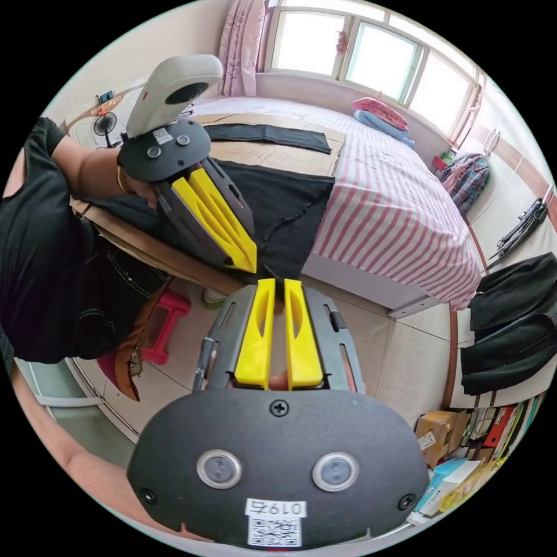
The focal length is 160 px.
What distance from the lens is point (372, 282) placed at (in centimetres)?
96.1

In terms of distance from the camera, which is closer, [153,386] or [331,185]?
[331,185]

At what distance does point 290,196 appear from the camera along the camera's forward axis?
404 millimetres

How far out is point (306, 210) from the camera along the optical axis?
0.393 meters

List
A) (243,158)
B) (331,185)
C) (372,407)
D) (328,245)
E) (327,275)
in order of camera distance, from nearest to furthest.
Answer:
(372,407), (331,185), (243,158), (328,245), (327,275)

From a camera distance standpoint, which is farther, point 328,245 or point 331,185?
point 328,245

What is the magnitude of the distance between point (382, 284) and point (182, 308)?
4.531 ft

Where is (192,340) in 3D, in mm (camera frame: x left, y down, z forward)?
(610, 415, 1027)

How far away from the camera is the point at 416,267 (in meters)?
0.623

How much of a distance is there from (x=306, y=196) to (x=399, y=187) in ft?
2.026

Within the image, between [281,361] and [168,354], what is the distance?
2.655ft

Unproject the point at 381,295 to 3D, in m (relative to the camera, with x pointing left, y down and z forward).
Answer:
(-0.754, 0.089, 1.046)

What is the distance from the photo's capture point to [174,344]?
996mm

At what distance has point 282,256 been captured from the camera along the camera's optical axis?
1.133 feet

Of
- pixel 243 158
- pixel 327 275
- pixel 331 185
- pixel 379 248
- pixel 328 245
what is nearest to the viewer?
pixel 331 185

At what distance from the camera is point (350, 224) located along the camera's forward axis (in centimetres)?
60.6

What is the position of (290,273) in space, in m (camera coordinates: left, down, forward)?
(-0.027, -0.019, 0.335)

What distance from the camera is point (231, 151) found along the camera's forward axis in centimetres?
50.9

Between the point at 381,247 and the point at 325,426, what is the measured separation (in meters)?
0.770

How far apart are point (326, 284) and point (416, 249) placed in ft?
2.608

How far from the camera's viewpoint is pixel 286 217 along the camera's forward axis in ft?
1.244

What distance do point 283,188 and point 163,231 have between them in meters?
0.328

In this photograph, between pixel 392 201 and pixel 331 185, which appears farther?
pixel 392 201
